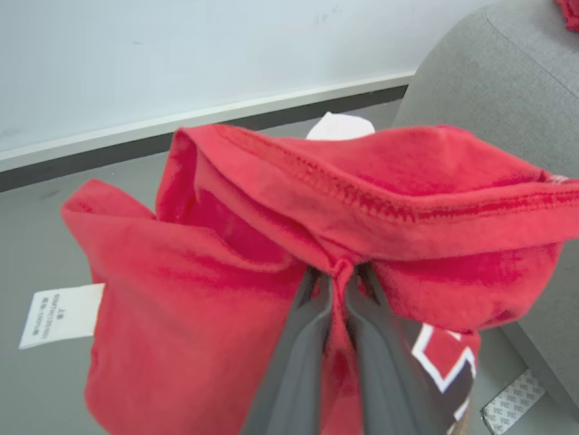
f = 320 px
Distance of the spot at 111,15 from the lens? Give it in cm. 43.9 cm
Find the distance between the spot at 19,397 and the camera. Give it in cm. 40.9 cm
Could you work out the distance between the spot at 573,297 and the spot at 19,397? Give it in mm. 657 mm
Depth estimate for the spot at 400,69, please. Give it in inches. 27.8 in
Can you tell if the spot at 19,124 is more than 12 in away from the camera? yep
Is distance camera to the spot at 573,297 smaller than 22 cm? nope
